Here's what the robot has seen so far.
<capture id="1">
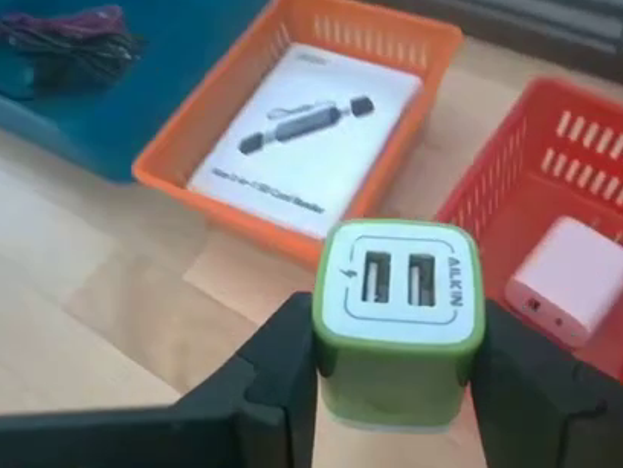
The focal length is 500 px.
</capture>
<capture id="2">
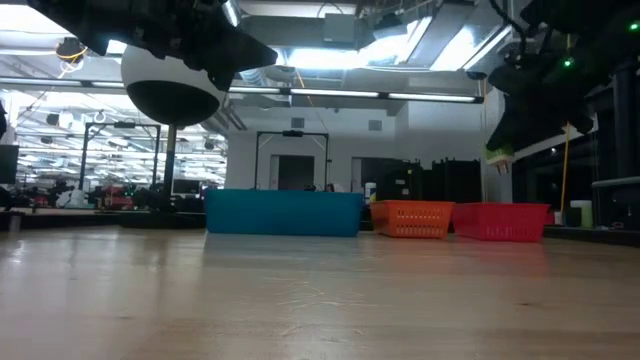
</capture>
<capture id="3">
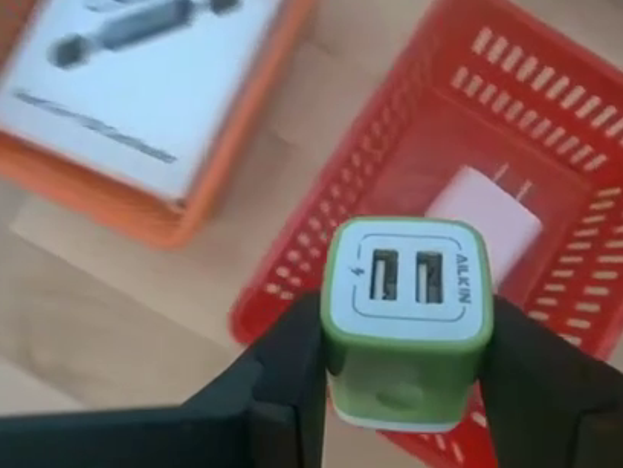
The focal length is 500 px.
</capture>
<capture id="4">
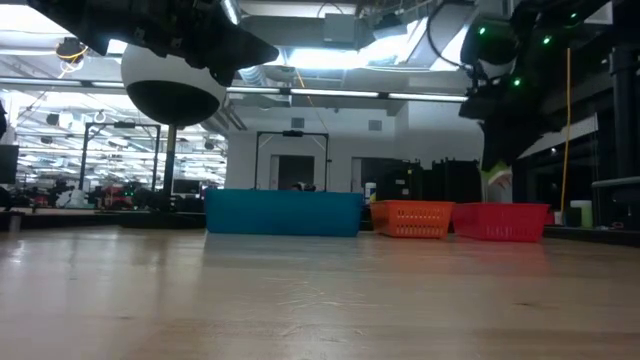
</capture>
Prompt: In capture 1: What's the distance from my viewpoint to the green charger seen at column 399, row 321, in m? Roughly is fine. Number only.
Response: 0.09

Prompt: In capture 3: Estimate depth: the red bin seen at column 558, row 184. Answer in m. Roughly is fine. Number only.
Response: 0.22

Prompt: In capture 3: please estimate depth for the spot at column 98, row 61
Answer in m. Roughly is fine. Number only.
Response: 0.20

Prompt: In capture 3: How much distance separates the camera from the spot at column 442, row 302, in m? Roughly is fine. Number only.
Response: 0.09

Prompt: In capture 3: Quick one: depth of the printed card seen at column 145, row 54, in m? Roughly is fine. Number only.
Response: 0.20

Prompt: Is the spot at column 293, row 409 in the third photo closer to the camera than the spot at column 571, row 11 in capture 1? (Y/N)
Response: Y

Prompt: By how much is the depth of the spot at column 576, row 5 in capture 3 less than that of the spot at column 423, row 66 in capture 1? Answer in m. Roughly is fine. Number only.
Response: 0.05

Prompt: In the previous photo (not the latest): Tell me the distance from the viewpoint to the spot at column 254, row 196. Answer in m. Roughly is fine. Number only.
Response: 0.23

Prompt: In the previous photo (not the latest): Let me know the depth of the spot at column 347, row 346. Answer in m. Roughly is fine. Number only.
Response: 0.09

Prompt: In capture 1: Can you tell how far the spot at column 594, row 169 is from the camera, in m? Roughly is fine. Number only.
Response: 0.25

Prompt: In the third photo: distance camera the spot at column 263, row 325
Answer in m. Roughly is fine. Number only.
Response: 0.17

